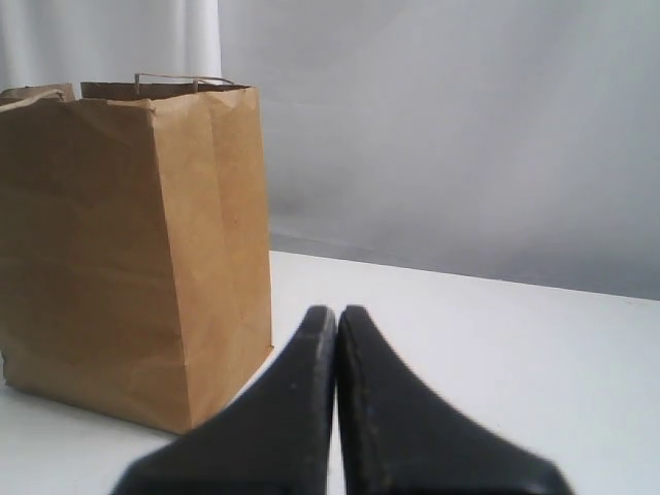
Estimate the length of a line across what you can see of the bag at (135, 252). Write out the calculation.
Real size ~ 31.6 cm
Edge pixels: (135, 84), (135, 421)
Size in the image = 421 - 84 = 337 px
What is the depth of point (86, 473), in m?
0.38
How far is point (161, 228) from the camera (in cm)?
36.1
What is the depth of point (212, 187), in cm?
40.3
